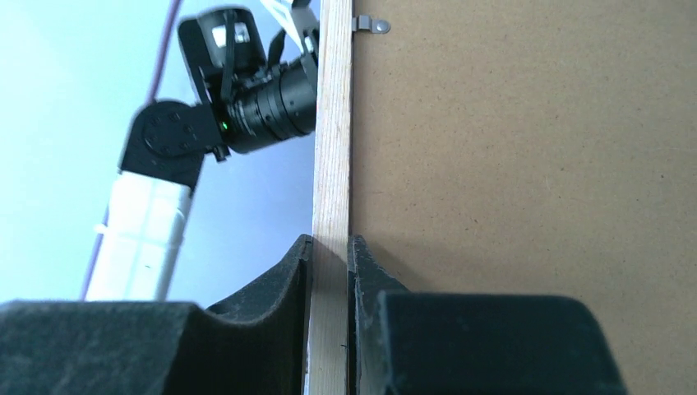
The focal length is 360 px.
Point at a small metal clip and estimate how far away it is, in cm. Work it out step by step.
Position in the image: (364, 22)
Endpoints: (351, 22), (389, 25)
Size in the image = √((389 − 351)² + (25 − 22)²) = 38 px
Actual size ≈ 1.9 cm
Depth = focal length × actual size ÷ size in the image = 360 × 1.9 ÷ 38 = 18.0 cm
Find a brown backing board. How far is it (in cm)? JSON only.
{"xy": [523, 164], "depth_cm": 16.6}
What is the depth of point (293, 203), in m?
0.595
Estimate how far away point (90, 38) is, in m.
0.423
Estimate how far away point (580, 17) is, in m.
0.184
